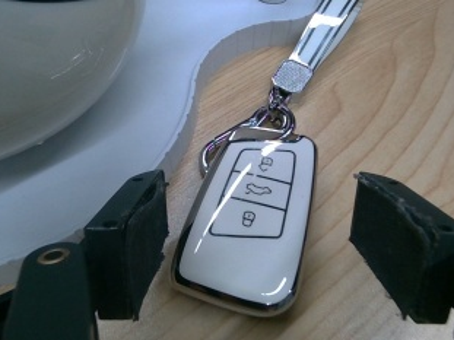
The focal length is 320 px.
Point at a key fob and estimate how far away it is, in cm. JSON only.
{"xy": [241, 244], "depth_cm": 9.9}
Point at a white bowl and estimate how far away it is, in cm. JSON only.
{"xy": [21, 57], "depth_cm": 6.8}
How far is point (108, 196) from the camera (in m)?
0.110
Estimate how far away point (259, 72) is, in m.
0.163
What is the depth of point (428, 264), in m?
0.066
